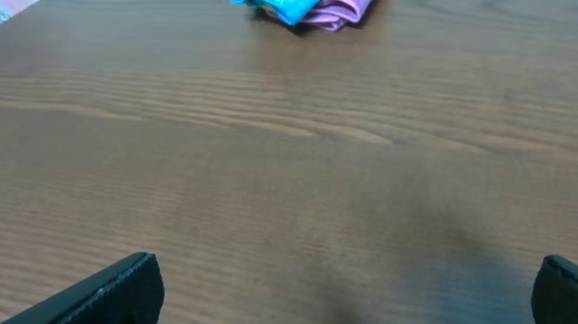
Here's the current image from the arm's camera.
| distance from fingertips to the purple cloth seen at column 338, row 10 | 38.5 cm |
